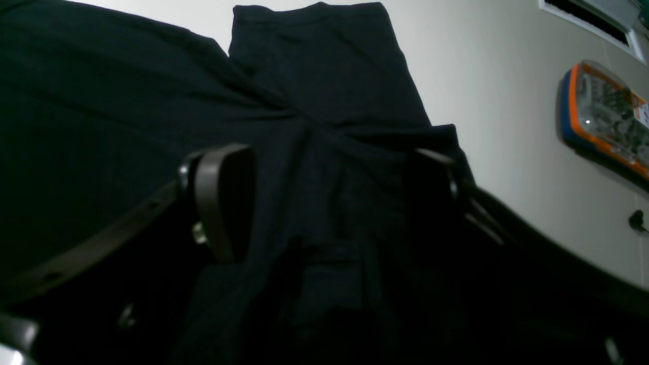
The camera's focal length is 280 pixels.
Of the surface at 243,298 and the surface at 555,75, the one in front from the camera's view is the surface at 243,298.
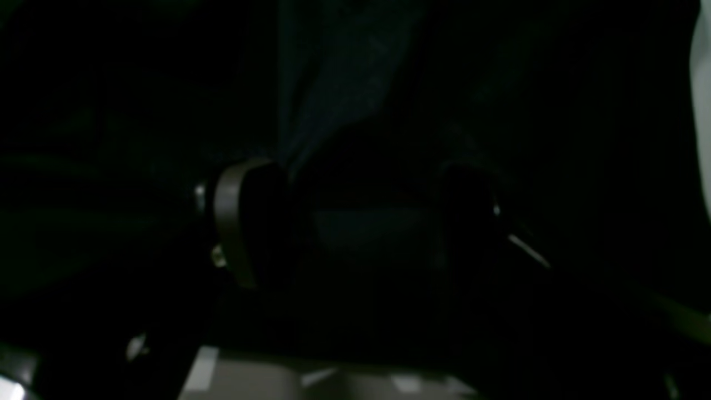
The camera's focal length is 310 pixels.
Of the surface at 225,381 and the surface at 227,209, the one in front from the camera's view is the surface at 227,209.
